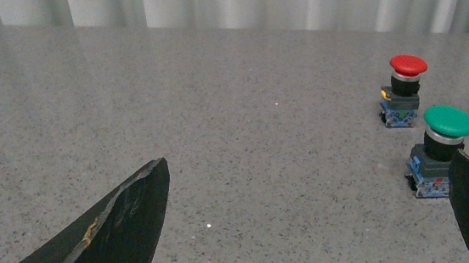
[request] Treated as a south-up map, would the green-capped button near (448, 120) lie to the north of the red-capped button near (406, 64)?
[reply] Yes.
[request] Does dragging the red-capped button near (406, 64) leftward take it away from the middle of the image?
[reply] No.
